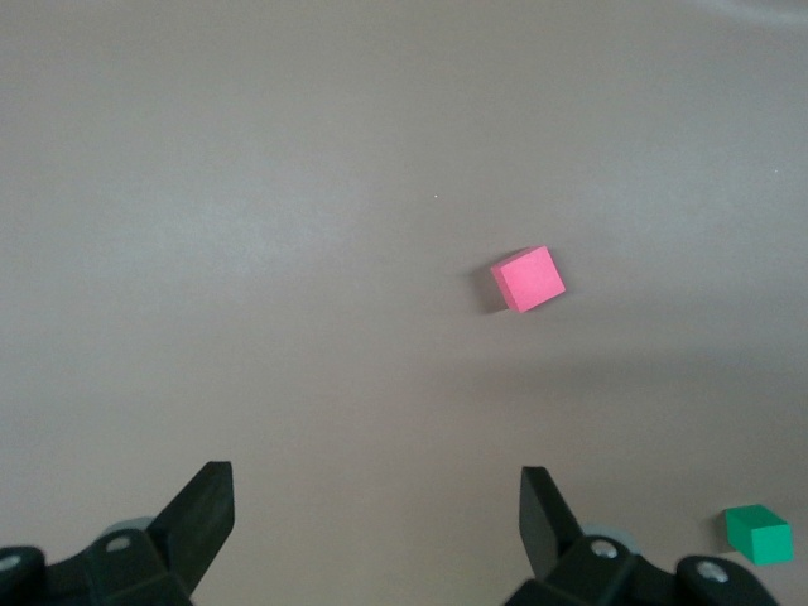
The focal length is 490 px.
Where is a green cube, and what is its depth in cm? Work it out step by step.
Position in the image: (759, 534)
Opposite edges: (754, 506), (763, 563)
Size in the image = √((763 - 754)² + (563 - 506)²) = 58 px
Physical size ≈ 7.0 cm
Distance = focal length × physical size / size in the image = 490 × 7.0 / 58 = 59.1 cm
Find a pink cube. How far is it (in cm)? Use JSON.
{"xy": [529, 279], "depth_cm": 56.9}
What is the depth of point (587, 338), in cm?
63.6
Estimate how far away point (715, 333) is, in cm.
63.7
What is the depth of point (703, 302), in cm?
63.2
